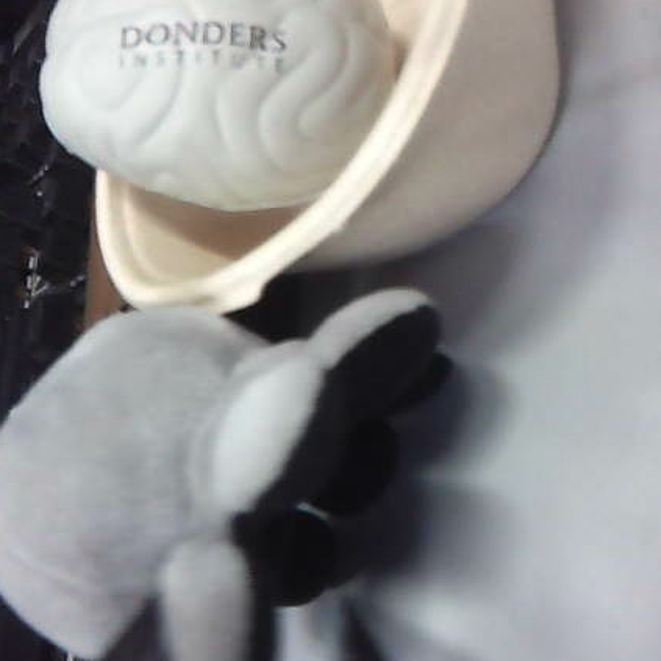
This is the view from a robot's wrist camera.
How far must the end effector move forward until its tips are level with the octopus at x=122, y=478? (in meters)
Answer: 0.013 meters
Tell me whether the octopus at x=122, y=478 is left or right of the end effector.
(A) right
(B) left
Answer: B
